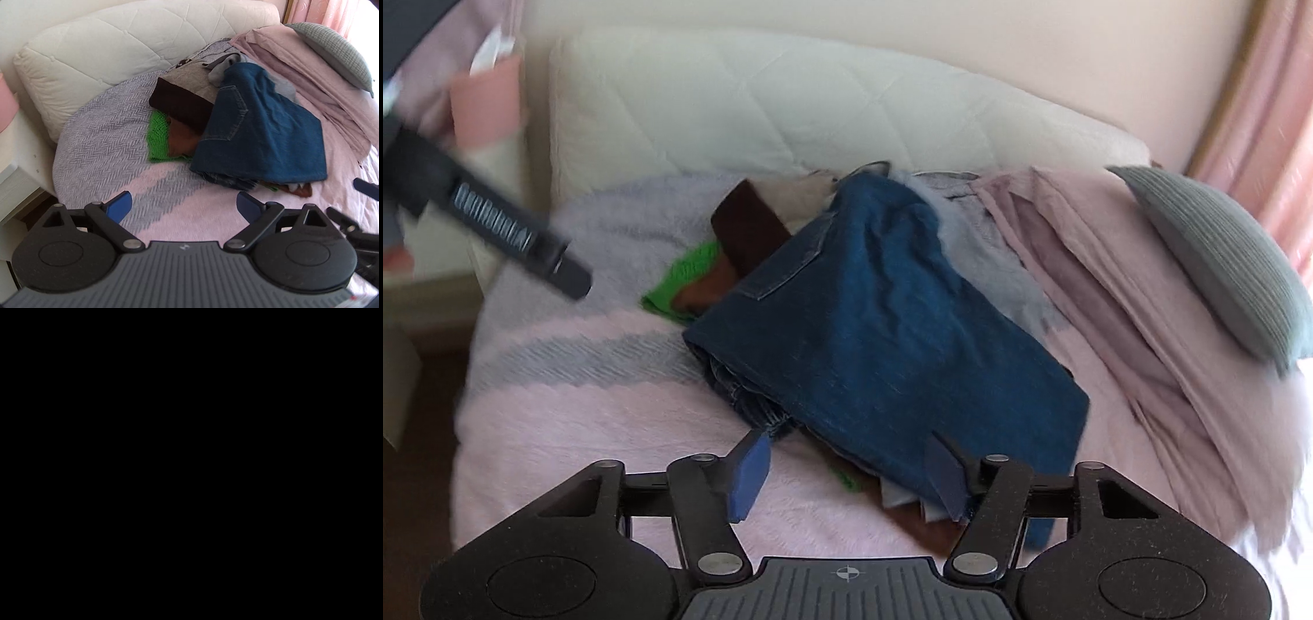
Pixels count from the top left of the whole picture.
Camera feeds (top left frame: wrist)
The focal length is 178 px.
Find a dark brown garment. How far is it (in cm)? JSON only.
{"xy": [180, 104], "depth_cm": 41.4}
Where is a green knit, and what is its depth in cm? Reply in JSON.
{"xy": [157, 140], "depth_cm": 39.4}
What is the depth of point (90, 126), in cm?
40.0
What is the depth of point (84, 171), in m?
0.352
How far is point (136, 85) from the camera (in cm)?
48.0
